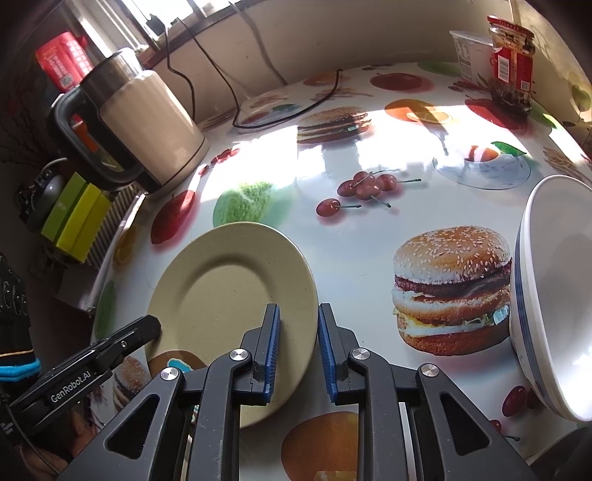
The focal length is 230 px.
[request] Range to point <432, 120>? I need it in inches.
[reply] 7.1 in
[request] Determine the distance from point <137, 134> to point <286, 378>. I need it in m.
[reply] 0.318 m
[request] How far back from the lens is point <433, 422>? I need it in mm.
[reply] 41 mm
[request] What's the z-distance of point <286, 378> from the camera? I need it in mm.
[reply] 103 mm
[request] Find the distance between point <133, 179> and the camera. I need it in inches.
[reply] 9.2 in
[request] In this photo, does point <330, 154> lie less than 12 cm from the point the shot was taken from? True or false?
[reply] false
